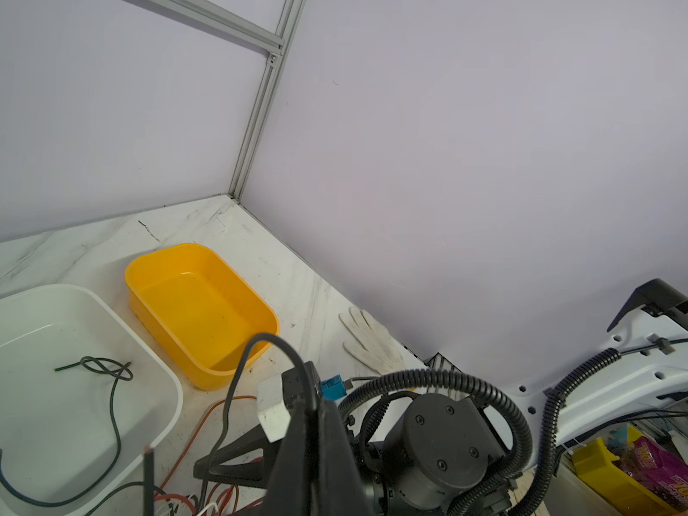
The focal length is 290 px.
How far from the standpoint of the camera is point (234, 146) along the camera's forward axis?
0.772 metres

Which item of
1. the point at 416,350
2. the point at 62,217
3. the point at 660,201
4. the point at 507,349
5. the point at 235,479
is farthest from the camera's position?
the point at 416,350

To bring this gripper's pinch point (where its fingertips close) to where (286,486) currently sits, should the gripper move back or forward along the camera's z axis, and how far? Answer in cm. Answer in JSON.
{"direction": "back", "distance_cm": 3.2}

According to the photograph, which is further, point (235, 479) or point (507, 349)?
point (507, 349)

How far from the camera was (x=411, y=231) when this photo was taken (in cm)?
71.4

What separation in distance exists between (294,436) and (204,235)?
661 mm

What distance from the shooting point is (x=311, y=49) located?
2.197ft

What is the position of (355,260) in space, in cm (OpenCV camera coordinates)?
(2.7, 0.7, 80.0)

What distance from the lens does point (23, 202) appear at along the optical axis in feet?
1.383

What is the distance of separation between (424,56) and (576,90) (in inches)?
10.48

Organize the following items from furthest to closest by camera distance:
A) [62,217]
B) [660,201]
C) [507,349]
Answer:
[507,349], [660,201], [62,217]

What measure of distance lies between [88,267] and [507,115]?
789mm

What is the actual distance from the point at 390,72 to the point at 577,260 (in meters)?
0.512

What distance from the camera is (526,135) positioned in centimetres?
57.1

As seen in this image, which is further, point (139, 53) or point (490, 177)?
point (490, 177)

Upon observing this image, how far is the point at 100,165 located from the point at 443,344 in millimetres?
840

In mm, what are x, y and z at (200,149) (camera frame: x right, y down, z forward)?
(-352, -247, 676)

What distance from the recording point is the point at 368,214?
0.743 metres

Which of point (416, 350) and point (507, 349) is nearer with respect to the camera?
point (507, 349)

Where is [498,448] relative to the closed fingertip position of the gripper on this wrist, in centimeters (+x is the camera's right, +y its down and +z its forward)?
(12.2, 8.2, 13.4)

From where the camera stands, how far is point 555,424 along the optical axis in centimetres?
27.8

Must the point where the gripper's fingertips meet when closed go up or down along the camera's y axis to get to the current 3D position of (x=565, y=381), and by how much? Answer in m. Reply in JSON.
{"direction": "down", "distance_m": 0.058}

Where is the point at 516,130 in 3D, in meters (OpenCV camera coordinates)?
(0.320, -0.225, 0.575)

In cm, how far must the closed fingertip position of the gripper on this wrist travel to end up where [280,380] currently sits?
12.2

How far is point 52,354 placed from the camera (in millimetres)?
341

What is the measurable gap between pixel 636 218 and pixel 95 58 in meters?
0.917

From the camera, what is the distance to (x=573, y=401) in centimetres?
28.9
